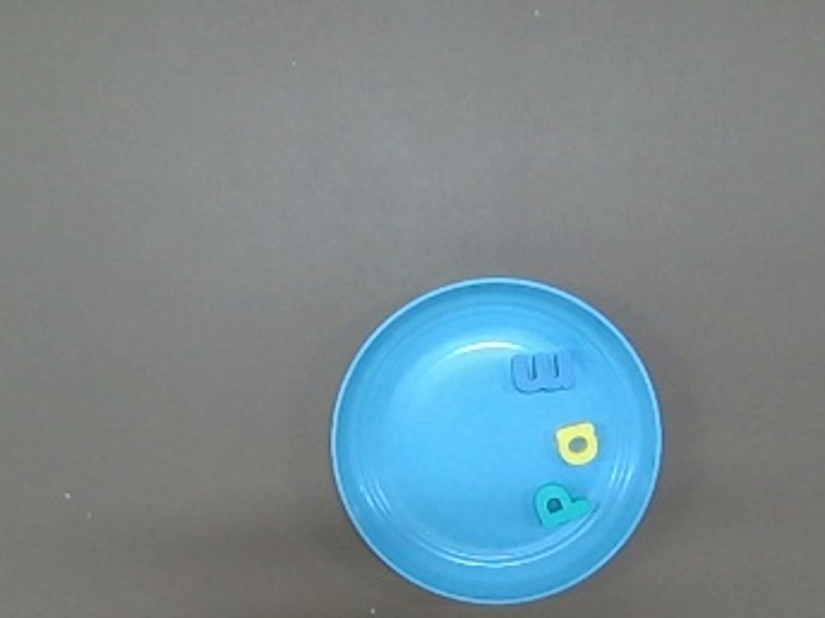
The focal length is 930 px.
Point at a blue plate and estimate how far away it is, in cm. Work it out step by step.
Location: (497, 415)
Edge pixels: (332, 440), (660, 440)
Apparent size = 660 - 332 = 328 px
True size ≈ 19.8 cm
Distance = focal length · true size / apparent size = 930 · 19.8 / 328 = 56.1 cm
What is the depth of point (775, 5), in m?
0.556
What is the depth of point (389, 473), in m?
0.572
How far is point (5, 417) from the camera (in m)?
0.579
